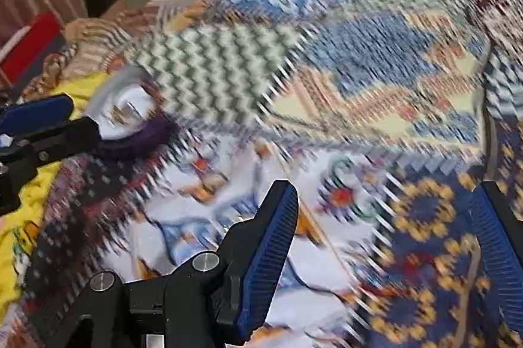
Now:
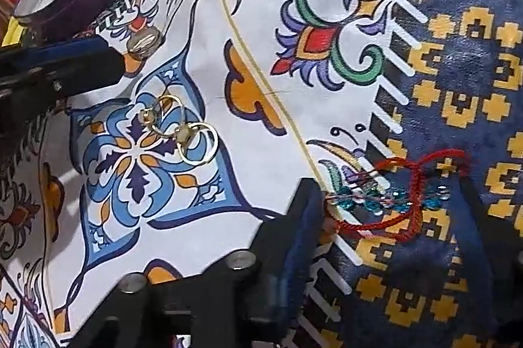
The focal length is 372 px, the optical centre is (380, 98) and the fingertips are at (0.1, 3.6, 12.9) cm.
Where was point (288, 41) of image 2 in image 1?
[326, 195]
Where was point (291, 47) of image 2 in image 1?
[327, 199]
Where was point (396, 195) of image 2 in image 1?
[389, 278]
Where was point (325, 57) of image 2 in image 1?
[346, 205]
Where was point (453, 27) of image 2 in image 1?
[416, 190]
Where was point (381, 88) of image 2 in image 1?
[378, 222]
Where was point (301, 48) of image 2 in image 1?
[333, 199]
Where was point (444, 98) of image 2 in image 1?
[412, 227]
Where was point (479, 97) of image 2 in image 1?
[431, 225]
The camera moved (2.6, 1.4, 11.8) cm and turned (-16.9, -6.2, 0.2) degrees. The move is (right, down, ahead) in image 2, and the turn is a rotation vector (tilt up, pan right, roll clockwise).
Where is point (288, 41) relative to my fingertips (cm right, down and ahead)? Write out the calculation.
Match in image 1: (326, 195)
Lens distortion: small
Without the rotation = (326, 195) rotated by (16.9, 6.2, -0.2) degrees = (368, 83)
Parallax in x = 368 − 288 = 80 px
Pixels from centre = 368 − 380 = -12 px
Depth = (focal length × move right − pixels from centre × move ahead) / parallax = (372 × 2.6 − (-12) × 11.8) / 80 = (967.2 − (-141.6)) / 80 = 1108.8 / 80 = 13.9 cm
Right of the camera = (x − centre x) × depth / focal length = (288 − 380) × 13.9 / 372 = -3.4 cm
Down from the camera = (y − centre y) × depth / focal length = (41 − 98) × 13.9 / 372 = -2.1 cm
From the fingertips = (right, down, depth) − fingertips = (-3.4, -2.1, 13.9) − (0.1, 3.6, 12.9) = (-3.5, -5.7, 1.0) cm
Between the fingers? no
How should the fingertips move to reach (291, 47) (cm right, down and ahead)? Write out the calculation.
Match in image 1: (327, 199)
Lens distortion: small
Without the rotation = (327, 199) rotated by (16.9, 6.2, -0.2) degrees = (369, 87)
Parallax in x = 369 − 291 = 78 px
Pixels from centre = 369 − 380 = -11 px
Depth = (focal length × move right − pixels from centre × move ahead) / parallax = (372 × 2.6 − (-11) × 11.8) / 78 = (967.2 − (-129.8)) / 78 = 1097 / 78 = 14.1 cm
Right of the camera = (x − centre x) × depth / focal length = (291 − 380) × 14.1 / 372 = -3.4 cm
Down from the camera = (y − centre y) × depth / focal length = (47 − 98) × 14.1 / 372 = -1.9 cm
From the fingertips = (right, down, depth) − fingertips = (-3.4, -1.9, 14.1) − (0.1, 3.6, 12.9) = (-3.5, -5.5, 1.2) cm
Between the fingers? no
